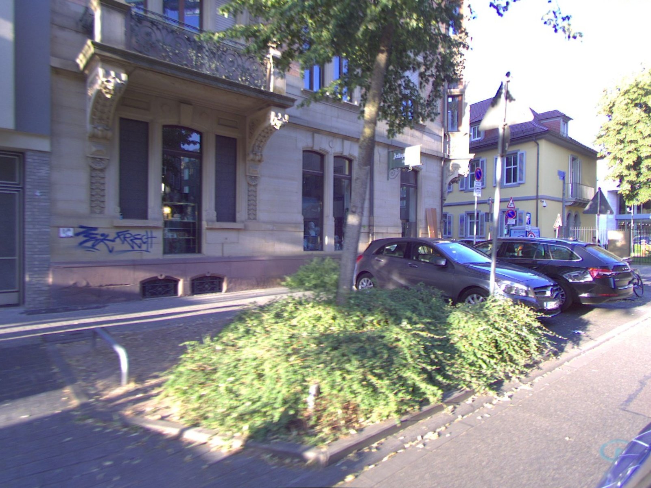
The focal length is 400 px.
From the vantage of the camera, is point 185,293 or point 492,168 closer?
point 185,293

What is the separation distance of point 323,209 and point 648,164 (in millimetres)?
19748

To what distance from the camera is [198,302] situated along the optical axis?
8437mm

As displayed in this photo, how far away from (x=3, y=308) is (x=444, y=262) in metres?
8.05

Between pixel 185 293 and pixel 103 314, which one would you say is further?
pixel 185 293

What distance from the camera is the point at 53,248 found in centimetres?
762

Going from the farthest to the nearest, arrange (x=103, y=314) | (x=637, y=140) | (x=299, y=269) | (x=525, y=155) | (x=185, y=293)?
(x=525, y=155)
(x=637, y=140)
(x=299, y=269)
(x=185, y=293)
(x=103, y=314)

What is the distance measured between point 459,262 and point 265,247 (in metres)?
5.28

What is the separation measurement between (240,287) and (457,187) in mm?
25351

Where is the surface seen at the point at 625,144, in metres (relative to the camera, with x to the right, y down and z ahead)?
(17.68, -5.67, 23.99)

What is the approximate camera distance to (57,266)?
7585mm

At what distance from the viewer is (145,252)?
872cm

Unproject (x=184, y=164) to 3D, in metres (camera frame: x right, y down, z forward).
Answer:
(-5.07, -2.76, 14.36)

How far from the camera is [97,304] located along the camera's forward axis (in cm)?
800

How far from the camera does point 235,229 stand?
10.1 metres

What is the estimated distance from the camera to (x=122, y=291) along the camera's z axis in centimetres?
834

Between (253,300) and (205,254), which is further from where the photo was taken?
(205,254)

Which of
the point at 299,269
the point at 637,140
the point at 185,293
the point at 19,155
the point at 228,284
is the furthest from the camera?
the point at 637,140

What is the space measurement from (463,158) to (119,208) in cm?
1265

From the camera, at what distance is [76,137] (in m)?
7.80

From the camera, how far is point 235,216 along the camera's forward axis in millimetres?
10242

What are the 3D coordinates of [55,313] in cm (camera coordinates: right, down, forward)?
(-473, 118, 703)

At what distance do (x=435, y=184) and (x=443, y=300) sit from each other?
33.1 ft
